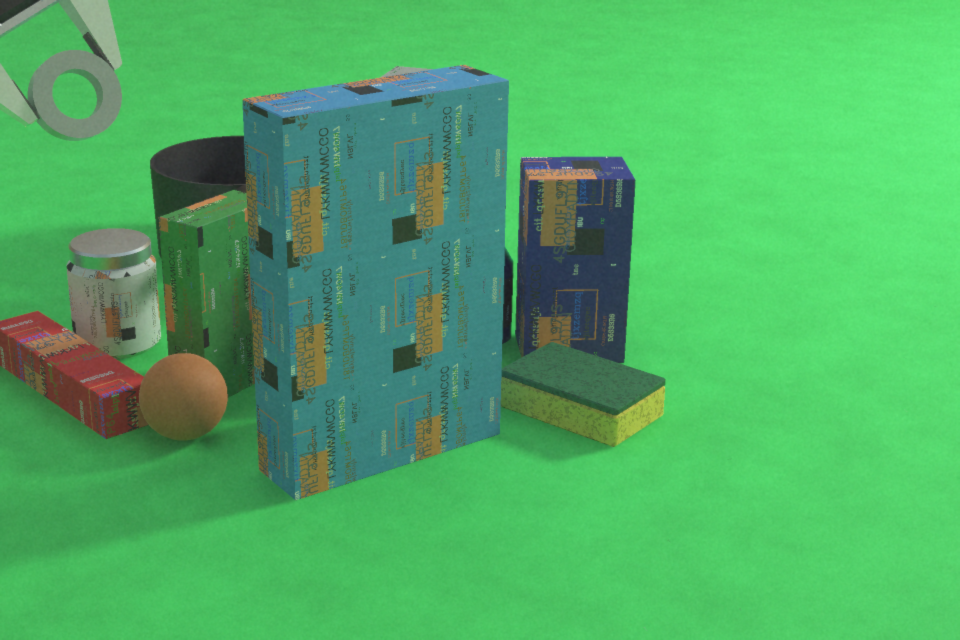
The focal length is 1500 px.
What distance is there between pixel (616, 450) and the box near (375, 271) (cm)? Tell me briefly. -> Estimated: 24.7 cm.
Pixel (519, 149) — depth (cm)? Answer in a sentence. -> It's 189.2 cm away.
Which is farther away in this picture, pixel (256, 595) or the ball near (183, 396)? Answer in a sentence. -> The ball near (183, 396) is the more distant one.
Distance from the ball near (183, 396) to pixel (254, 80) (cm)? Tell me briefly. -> ~114.7 cm
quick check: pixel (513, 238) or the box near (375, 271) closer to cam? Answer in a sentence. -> That's the box near (375, 271).
